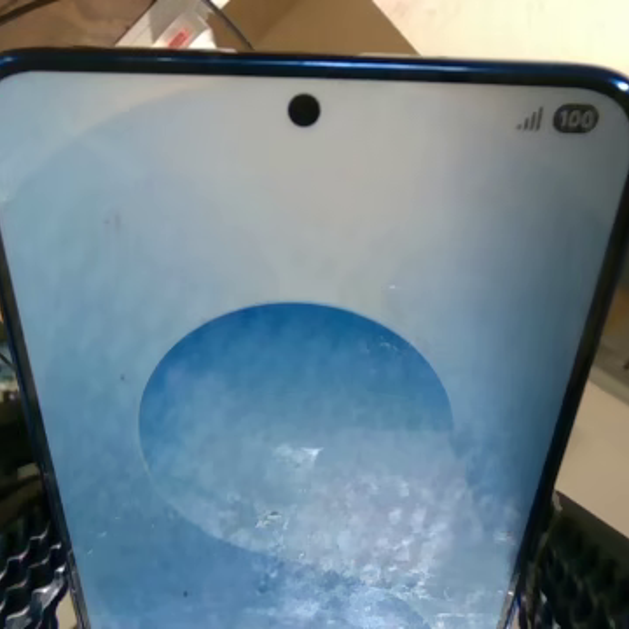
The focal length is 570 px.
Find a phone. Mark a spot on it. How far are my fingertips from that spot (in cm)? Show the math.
Where the fingertips would meet: at (296, 516), depth: about 9.5 cm
Phone: at (306, 236), depth: about 6.9 cm
Forward = object depth - fingertip depth = 6.9 - 9.5 = -2.6 cm
Right of the fingertips: about 0.2 cm
Down from the fingertips: about -4.3 cm
Straight-line distance = sqrt(forward^2 + right^2 + down^2) = sqrt((-2.6)^2 + 0.2^2 + (-4.3)^2) = 5.0 cm
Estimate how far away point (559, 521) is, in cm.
8.1
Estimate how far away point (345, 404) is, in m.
0.08
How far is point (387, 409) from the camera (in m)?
0.08
